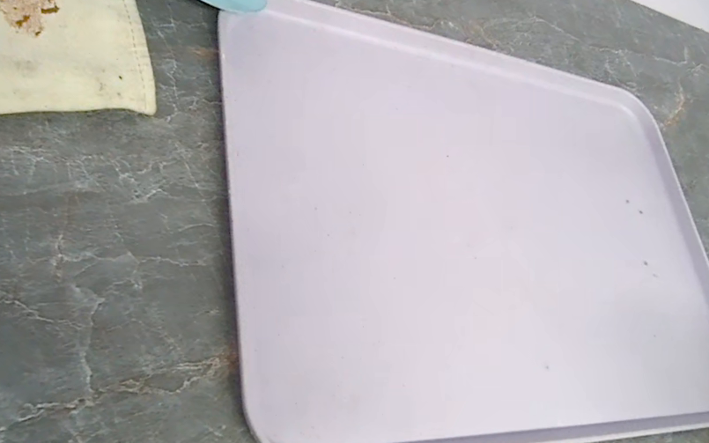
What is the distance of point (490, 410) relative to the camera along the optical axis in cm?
32.4

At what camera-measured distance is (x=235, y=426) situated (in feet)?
0.86

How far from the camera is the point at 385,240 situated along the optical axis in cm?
34.4

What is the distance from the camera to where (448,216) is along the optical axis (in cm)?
37.6

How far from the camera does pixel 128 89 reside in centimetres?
30.8

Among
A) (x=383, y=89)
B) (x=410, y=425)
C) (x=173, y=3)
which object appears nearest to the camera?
(x=410, y=425)

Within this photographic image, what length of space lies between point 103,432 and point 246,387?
0.199 ft

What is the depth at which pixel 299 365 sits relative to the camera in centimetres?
28.6

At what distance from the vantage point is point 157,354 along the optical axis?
26.2cm

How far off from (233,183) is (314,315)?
76 millimetres

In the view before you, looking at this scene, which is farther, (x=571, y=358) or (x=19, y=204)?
(x=571, y=358)

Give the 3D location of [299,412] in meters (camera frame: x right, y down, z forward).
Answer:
(-0.025, 0.085, 0.275)

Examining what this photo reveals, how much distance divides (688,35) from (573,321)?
43.8 cm

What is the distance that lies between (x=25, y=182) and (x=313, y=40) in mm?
193

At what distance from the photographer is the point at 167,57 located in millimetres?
337

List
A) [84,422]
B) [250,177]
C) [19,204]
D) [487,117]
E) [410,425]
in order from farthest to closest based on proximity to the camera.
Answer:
1. [487,117]
2. [250,177]
3. [410,425]
4. [19,204]
5. [84,422]

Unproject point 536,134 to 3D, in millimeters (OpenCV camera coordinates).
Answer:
(139, -60, 454)

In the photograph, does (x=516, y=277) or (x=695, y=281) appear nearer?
(x=516, y=277)

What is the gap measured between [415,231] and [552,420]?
5.22 inches

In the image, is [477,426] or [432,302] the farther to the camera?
[432,302]

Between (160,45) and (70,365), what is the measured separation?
174 mm

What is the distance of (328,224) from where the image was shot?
33.1 centimetres

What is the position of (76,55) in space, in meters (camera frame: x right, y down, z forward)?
(-0.138, -0.075, 0.305)
